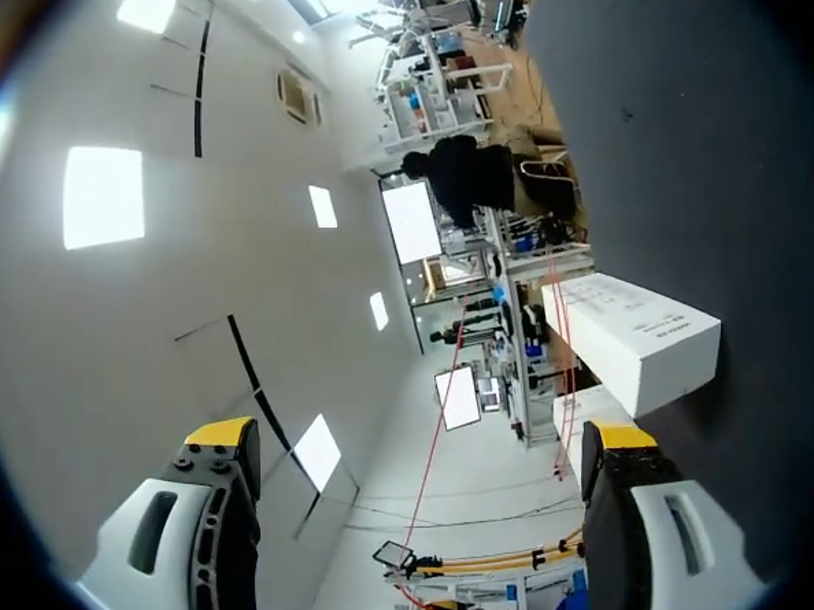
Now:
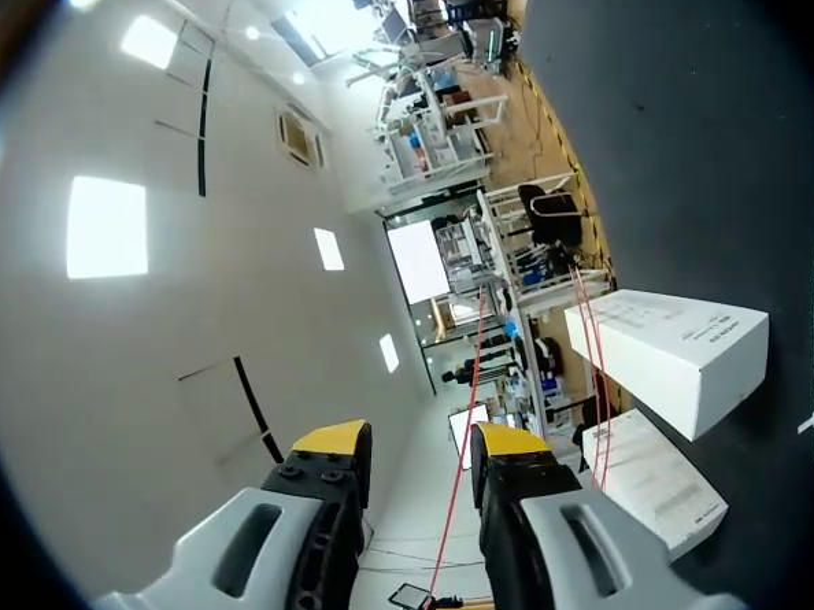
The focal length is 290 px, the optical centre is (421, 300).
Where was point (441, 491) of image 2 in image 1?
[423, 450]
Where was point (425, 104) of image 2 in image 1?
[427, 67]
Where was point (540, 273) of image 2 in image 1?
[532, 241]
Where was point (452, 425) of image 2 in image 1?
[438, 385]
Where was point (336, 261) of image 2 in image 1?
[330, 218]
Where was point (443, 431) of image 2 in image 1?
[429, 390]
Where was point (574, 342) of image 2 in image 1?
[548, 316]
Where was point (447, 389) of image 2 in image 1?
[434, 349]
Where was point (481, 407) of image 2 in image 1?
[467, 369]
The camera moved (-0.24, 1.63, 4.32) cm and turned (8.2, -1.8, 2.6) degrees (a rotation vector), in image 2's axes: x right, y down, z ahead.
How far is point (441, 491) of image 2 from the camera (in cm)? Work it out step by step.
Match in image 1: (423, 450)
Lens distortion: too large to triangulate
Depth ≈ 297.4 cm
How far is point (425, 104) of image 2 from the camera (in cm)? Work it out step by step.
Match in image 1: (427, 67)
Lens distortion: too large to triangulate
Depth ≈ 418.1 cm
